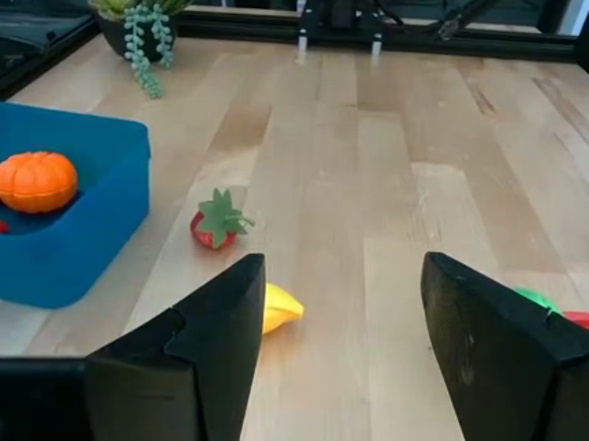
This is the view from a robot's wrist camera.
Relative to the jaws, the side-to-side position of the small strawberry @ <217, 221> is 6 cm to the left.
